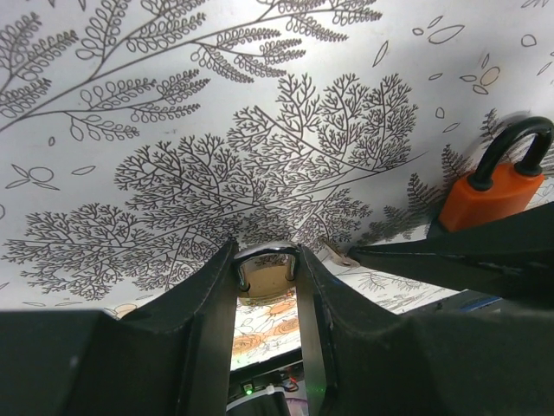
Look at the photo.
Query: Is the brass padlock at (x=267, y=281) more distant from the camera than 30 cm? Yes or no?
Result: No
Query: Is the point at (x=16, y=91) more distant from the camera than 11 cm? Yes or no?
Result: No
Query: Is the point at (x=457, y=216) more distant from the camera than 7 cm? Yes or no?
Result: Yes
